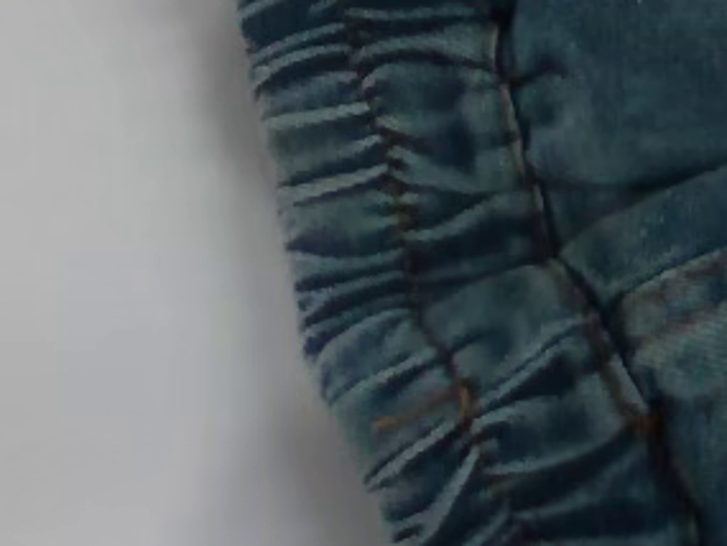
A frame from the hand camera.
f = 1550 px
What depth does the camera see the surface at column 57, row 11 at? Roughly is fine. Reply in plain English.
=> 29 cm or so.
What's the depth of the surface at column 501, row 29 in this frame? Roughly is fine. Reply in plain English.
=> Its depth is about 28 cm.
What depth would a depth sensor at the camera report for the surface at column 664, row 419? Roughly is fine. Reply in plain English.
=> 26 cm.
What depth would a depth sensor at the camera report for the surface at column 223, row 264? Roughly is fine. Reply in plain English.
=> About 28 cm from the camera.
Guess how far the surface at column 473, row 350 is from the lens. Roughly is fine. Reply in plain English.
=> Around 26 cm.
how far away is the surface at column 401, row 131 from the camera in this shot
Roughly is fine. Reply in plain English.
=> It's about 27 cm away.
